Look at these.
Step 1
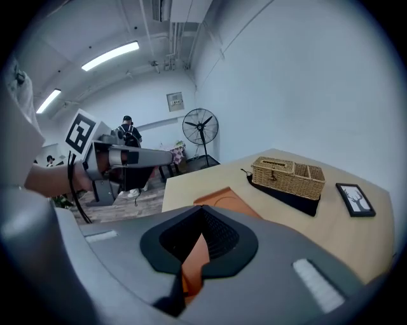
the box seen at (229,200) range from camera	0.28 metres.
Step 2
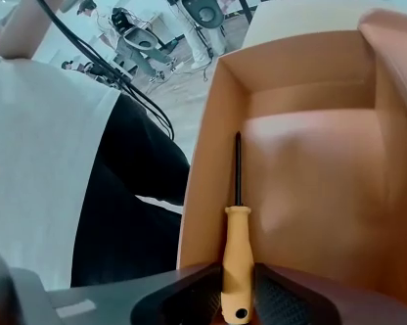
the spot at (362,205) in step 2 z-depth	0.07 metres.
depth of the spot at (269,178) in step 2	0.12 metres.
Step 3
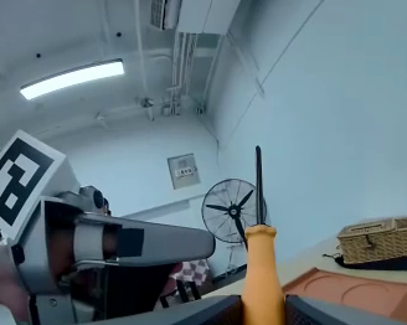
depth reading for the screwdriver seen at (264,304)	0.08 metres.
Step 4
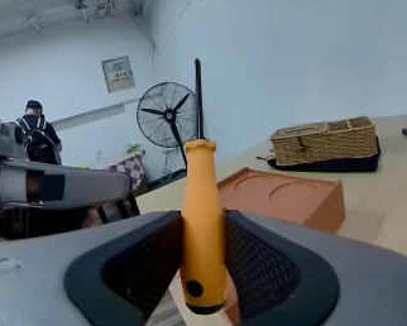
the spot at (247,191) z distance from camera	0.39 metres.
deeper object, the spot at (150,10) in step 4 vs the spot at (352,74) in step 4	The spot at (150,10) in step 4.
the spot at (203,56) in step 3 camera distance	2.54 metres.
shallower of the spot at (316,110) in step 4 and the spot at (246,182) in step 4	The spot at (246,182) in step 4.
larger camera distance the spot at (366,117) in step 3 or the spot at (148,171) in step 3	The spot at (148,171) in step 3.
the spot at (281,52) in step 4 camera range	0.94 metres.
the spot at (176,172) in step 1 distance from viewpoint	2.38 metres.
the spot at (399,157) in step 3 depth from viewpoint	0.56 metres.
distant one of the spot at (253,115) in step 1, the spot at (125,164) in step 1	The spot at (253,115) in step 1.
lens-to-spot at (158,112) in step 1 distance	2.44 metres.
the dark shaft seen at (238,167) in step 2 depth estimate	0.13 metres.
